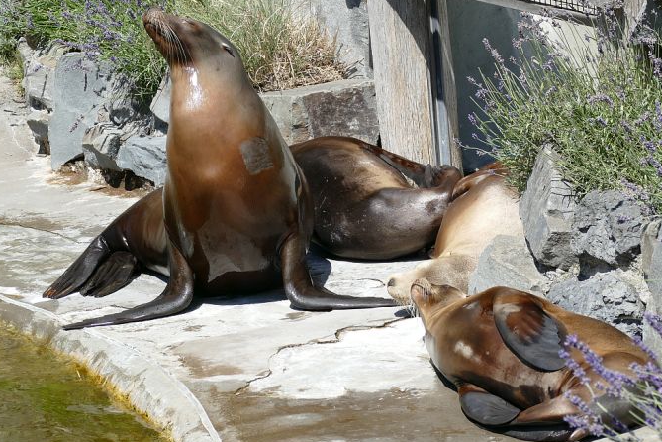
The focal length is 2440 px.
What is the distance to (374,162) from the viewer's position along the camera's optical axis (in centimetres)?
1462

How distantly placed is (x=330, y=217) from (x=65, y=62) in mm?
5259

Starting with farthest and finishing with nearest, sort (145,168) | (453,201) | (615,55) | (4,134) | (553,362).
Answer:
1. (4,134)
2. (145,168)
3. (453,201)
4. (615,55)
5. (553,362)

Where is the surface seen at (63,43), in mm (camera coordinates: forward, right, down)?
(19035, -2072, -1378)

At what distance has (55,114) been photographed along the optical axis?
18.9 metres

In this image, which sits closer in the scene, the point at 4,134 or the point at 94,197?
the point at 94,197

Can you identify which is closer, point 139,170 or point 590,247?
point 590,247

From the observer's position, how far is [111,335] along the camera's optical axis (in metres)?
11.5

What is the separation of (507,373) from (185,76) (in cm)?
419

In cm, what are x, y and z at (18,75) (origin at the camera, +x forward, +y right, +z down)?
(2192, -279, -129)

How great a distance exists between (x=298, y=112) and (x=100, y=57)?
2577 millimetres

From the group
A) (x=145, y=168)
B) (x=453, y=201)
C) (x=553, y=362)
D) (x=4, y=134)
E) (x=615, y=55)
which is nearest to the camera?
(x=553, y=362)

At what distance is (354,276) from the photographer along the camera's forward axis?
13.3m

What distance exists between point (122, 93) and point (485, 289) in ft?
24.1

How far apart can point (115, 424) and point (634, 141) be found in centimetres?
239

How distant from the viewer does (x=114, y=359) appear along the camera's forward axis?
35.5 feet

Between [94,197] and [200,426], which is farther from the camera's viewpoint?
[94,197]

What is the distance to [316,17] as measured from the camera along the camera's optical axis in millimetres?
17604

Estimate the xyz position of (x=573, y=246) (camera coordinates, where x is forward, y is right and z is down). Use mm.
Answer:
(10202, 1014, 106)

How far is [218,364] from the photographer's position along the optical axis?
1045 centimetres

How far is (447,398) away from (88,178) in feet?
31.0

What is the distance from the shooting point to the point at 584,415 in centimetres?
644

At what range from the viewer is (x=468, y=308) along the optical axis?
9.60 meters
